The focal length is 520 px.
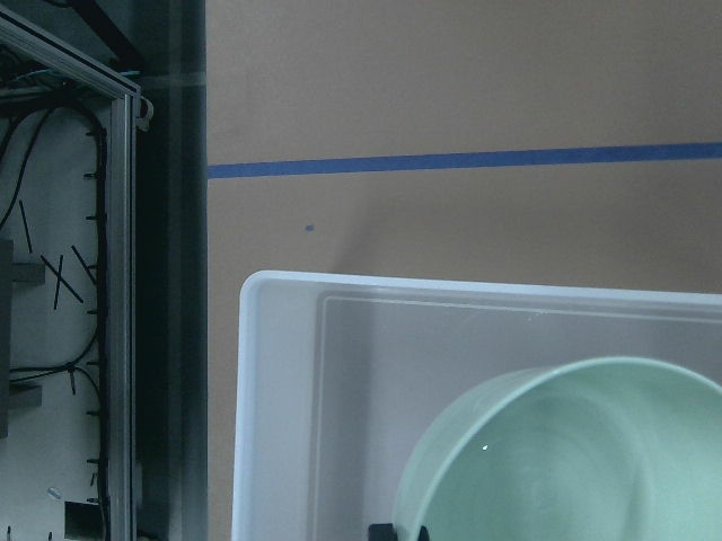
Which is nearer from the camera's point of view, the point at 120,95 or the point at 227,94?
the point at 227,94

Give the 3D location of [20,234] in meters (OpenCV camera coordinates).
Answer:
(-0.840, -0.095, 1.291)

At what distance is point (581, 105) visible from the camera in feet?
1.109

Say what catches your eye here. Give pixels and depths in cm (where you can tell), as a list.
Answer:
- cable rail [100, 282]
- frosted white box [282, 395]: 37.2 cm
- pale mint-green bowl [565, 450]

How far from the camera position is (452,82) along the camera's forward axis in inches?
14.00

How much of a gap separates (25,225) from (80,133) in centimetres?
26.9

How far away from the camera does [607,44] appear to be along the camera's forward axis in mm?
336

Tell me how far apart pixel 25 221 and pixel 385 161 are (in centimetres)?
125.3

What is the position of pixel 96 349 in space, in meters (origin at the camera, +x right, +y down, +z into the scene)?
(-0.625, 0.180, 1.237)

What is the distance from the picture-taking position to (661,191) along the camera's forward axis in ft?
1.073

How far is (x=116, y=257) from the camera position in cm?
122.8

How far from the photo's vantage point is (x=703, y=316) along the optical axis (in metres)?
0.319

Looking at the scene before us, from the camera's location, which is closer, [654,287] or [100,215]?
[654,287]

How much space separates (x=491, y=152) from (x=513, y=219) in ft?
0.154

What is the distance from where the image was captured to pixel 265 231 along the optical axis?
0.382 metres

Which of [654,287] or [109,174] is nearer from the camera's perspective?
[654,287]

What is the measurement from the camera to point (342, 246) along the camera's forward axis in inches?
14.53

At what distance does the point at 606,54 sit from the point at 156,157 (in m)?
1.221
